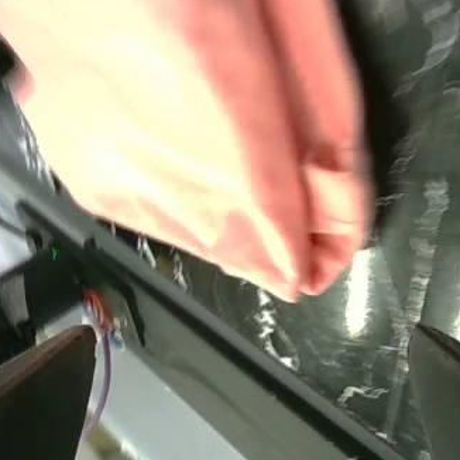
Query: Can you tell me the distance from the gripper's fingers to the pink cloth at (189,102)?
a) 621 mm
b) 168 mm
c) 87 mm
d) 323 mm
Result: c
